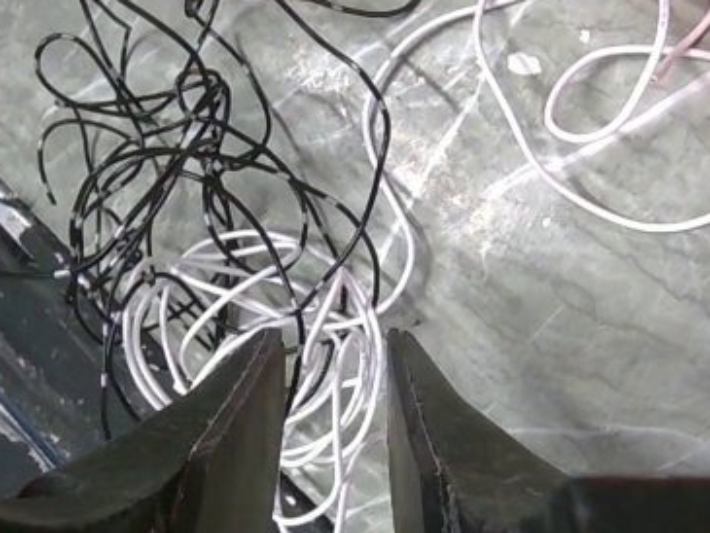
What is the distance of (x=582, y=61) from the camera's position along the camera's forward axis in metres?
0.172

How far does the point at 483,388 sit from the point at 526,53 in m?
0.084

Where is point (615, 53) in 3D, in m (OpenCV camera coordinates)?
(0.059, -0.048, 0.170)

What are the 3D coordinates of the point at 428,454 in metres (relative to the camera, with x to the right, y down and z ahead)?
(0.008, 0.021, 0.085)

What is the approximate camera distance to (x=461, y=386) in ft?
0.654

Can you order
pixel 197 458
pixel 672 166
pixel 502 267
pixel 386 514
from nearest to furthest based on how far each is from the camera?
pixel 197 458 < pixel 672 166 < pixel 502 267 < pixel 386 514

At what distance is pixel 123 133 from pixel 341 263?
8.6 cm

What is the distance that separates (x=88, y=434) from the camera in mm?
261

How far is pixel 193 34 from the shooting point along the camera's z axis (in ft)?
0.731

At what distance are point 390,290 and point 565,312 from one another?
0.152ft

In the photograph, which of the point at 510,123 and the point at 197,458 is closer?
the point at 197,458

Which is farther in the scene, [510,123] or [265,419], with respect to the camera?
[510,123]

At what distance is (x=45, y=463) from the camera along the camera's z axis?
0.266 meters

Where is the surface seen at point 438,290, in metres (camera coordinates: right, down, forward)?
(0.022, 0.006, 0.199)

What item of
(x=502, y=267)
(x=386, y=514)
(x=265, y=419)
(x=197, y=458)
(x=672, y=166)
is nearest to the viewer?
(x=197, y=458)

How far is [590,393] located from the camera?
18.5cm

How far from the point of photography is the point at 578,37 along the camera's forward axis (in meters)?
0.175

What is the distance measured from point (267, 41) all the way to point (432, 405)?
0.141m

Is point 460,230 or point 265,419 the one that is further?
point 460,230

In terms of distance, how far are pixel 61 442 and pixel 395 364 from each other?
188 mm

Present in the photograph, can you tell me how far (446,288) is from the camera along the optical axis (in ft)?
0.648

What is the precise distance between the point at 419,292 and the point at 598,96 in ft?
0.216

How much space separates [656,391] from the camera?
6.99 inches
